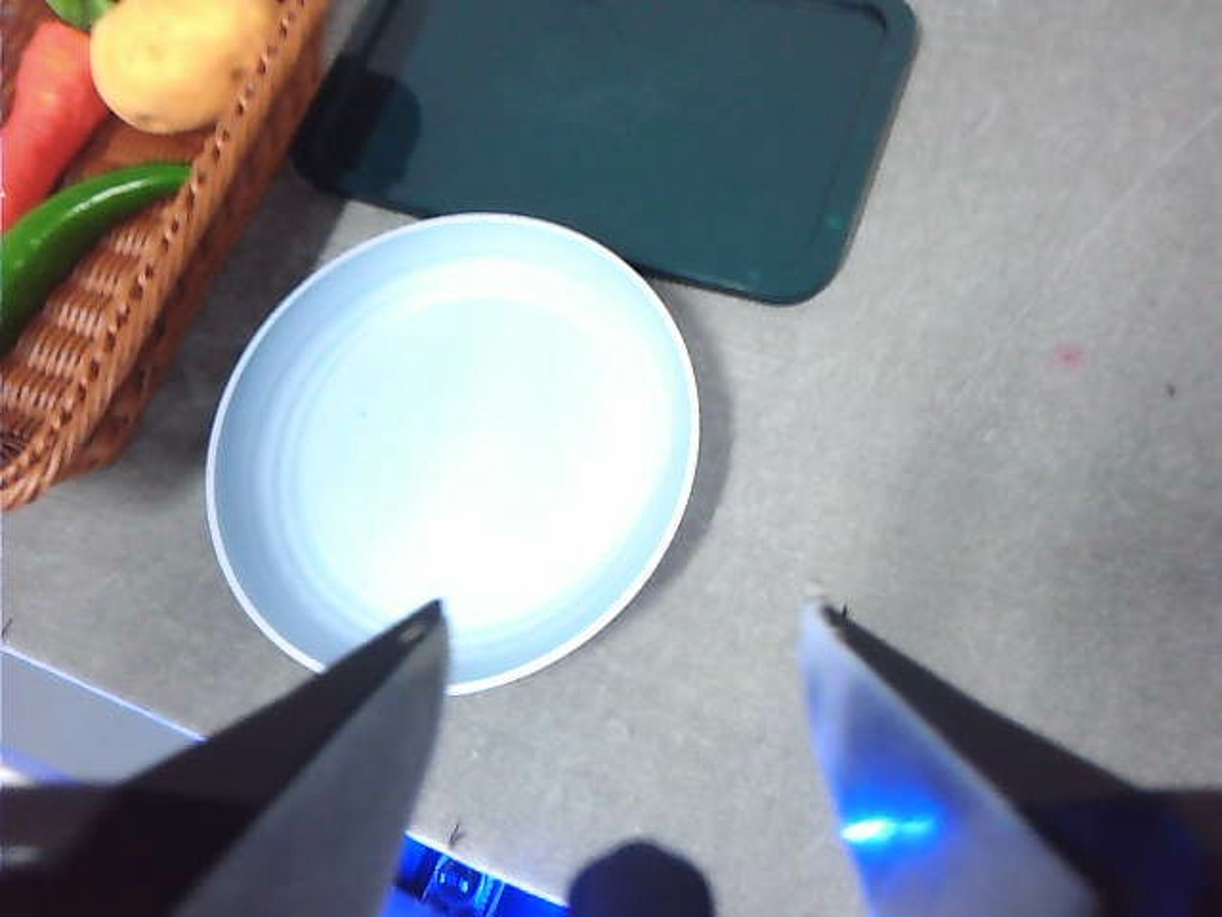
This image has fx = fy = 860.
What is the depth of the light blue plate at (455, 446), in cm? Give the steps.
Real span ≈ 18.9 cm
Edges: (219, 408), (689, 491)
Apparent span = sqrt((689 - 219)^2 + (491 - 408)^2) = 477 px
Distance from the camera = focal length * real span / apparent span = 860 * 18.9 / 477 = 34.1 cm
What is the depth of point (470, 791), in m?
0.314
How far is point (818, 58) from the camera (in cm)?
38.8
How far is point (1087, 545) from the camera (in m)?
0.310
